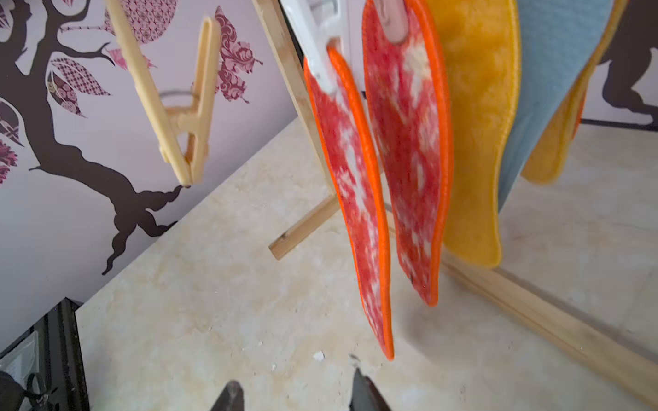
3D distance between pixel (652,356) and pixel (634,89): 0.33 metres.
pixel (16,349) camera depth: 0.50 metres.
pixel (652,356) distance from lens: 0.27 metres.
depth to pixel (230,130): 0.73 metres.
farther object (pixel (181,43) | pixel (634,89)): Pixel (181,43).
